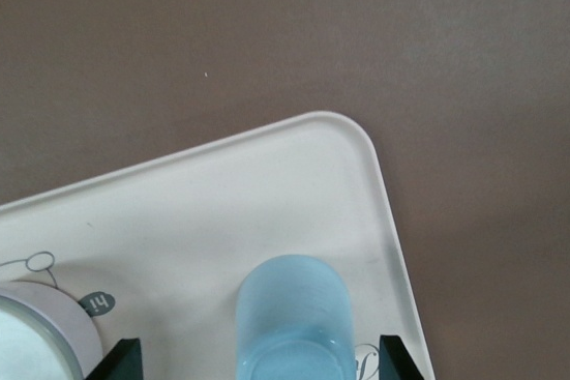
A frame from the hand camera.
Is 4 centimetres more than the distance from the fingertips to the light blue cup?

Yes.

